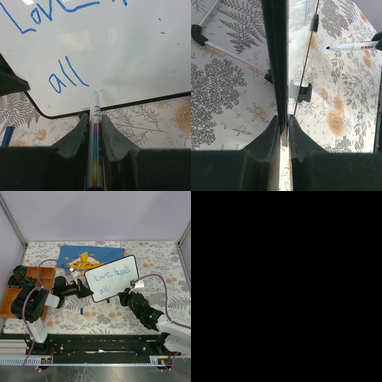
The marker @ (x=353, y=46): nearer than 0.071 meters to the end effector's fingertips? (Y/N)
N.

